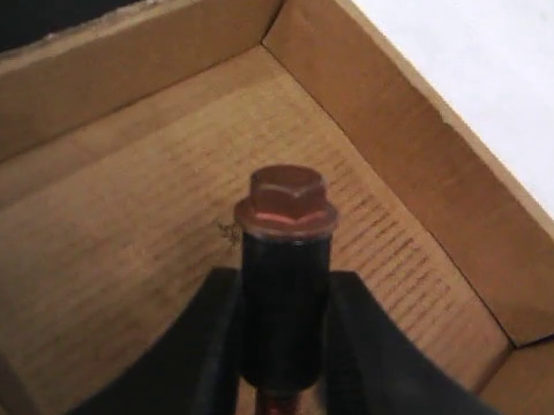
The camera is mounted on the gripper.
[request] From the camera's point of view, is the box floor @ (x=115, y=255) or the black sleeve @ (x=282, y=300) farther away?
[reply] box floor
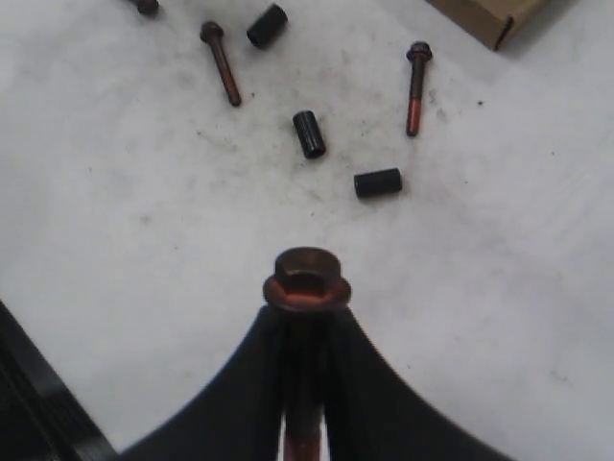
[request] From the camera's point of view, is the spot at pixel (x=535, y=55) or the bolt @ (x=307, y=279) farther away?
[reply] spot at pixel (x=535, y=55)
